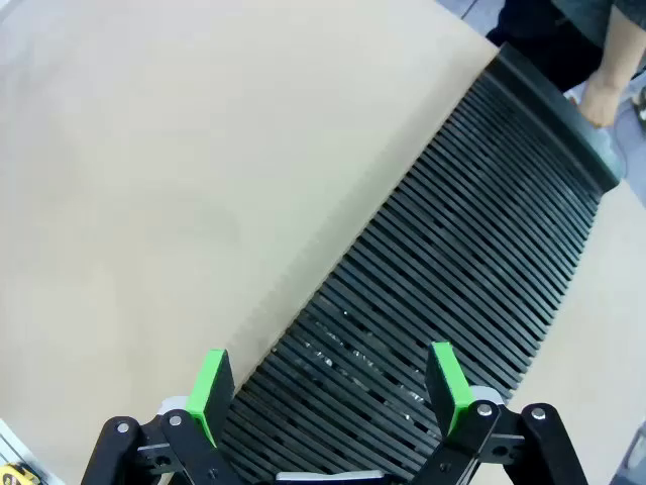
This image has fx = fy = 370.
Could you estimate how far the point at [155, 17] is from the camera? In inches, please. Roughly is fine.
11in.
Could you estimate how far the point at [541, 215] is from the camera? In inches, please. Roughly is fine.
11in.
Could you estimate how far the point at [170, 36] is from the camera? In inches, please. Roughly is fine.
11in.
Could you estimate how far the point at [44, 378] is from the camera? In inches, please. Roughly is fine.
9in.
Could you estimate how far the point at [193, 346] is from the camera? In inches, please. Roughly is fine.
10in.
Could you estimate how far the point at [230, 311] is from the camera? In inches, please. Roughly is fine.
10in.
